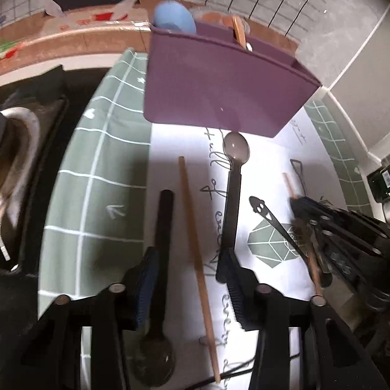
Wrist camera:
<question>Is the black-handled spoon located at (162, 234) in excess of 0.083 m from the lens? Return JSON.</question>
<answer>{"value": true}</answer>
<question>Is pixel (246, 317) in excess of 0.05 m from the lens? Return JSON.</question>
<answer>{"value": true}</answer>
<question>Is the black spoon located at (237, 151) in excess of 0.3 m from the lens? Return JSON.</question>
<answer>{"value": false}</answer>
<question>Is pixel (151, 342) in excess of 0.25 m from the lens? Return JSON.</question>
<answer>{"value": false}</answer>
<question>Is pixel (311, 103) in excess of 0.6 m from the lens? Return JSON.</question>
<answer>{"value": false}</answer>
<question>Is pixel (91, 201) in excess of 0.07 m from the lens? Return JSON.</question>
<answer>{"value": true}</answer>
